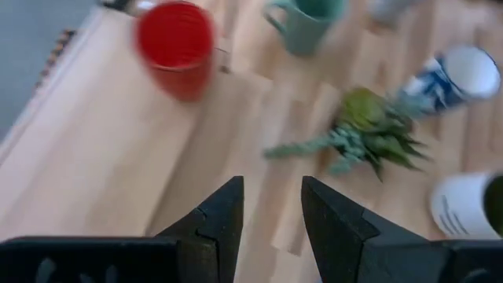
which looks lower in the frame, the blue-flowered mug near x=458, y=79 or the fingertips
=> the fingertips
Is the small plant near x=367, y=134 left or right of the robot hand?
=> right
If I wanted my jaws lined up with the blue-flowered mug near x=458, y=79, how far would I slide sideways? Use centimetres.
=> 27.1 centimetres right
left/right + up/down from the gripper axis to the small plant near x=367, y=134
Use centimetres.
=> 14.0 centimetres right; 4.7 centimetres down
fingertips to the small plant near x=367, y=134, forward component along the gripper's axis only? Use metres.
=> 0.222 metres
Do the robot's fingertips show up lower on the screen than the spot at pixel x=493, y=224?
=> no
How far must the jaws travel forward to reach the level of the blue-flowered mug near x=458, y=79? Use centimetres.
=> 26.0 centimetres
